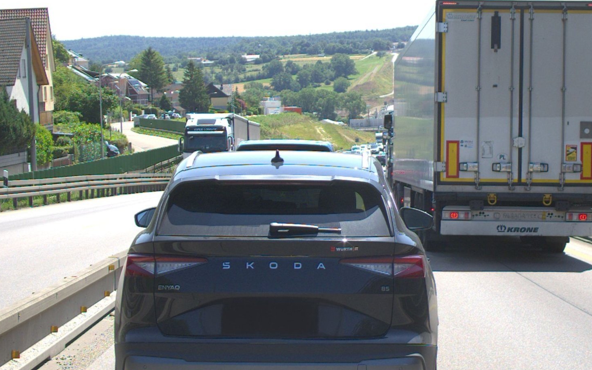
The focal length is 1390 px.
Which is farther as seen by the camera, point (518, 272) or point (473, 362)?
point (518, 272)

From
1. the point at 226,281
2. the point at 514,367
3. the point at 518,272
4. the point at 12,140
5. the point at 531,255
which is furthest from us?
the point at 12,140

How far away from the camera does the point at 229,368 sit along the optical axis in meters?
7.02

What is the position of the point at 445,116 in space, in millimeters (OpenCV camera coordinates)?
(2216, -1018, 20668)

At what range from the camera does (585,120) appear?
20.6 metres

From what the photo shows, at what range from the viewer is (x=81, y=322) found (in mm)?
12246

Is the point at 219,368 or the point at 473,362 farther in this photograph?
the point at 473,362

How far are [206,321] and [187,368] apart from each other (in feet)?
0.90

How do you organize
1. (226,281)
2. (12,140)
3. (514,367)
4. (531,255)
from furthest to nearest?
(12,140), (531,255), (514,367), (226,281)

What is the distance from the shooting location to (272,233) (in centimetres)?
706

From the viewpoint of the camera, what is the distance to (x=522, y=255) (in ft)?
76.4

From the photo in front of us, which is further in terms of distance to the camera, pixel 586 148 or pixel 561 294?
pixel 586 148

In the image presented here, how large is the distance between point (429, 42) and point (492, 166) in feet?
18.3

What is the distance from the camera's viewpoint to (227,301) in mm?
6896

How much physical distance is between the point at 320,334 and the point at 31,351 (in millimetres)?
3821

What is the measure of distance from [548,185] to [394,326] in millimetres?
13866

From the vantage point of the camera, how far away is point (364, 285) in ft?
23.1

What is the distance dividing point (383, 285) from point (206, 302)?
2.92 feet

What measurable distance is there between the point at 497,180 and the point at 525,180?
0.41 m

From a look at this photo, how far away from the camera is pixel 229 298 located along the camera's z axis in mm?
6920

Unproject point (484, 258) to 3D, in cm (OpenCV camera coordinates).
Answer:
(301, 117, 2223)

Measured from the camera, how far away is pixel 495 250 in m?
24.4

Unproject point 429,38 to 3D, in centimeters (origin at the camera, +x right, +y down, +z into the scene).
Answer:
(244, -267, 2545)
